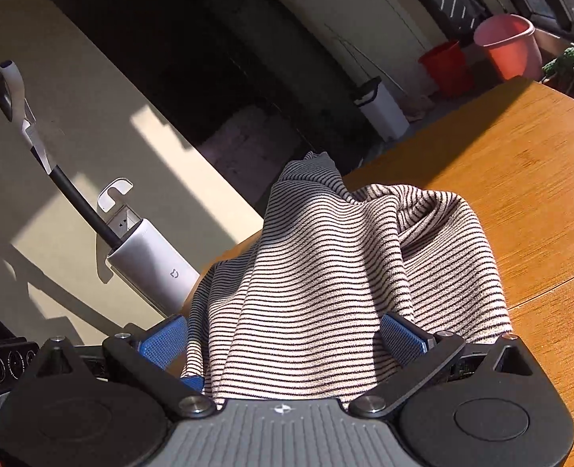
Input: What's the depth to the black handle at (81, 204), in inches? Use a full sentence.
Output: The depth of the black handle at (81, 204) is 19.2 in.
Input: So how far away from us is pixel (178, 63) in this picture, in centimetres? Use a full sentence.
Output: Relative to the camera, pixel (178, 63) sits at a depth of 163.1 cm.
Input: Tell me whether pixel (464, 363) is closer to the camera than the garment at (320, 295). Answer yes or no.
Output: yes
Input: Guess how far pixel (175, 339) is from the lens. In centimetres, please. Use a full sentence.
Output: The camera is separated from pixel (175, 339) by 11.1 cm.
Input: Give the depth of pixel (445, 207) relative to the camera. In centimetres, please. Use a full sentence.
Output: Pixel (445, 207) has a depth from the camera of 16.4 cm.
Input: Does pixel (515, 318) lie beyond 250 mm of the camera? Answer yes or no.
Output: no
